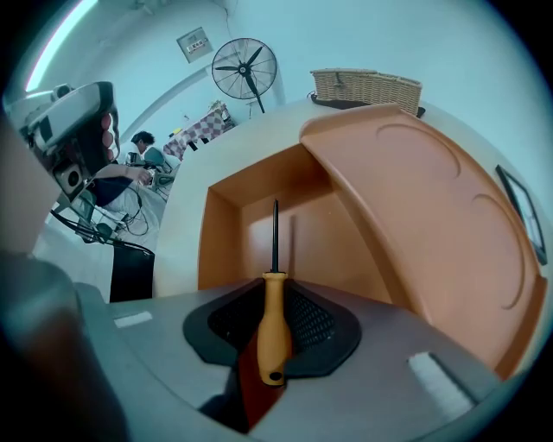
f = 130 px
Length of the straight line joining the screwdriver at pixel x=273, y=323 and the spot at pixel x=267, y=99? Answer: 272.6 centimetres.
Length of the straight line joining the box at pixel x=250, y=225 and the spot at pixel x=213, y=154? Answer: 31.0 centimetres.
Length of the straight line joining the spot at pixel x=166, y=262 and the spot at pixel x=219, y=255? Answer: 16.2 centimetres.
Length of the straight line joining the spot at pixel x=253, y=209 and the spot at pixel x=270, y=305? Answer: 11.3 centimetres.
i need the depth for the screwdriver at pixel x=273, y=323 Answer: 9.2 centimetres.
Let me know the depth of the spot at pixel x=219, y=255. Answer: 11.8 centimetres.
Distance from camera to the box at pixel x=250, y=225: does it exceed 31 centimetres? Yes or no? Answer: No.
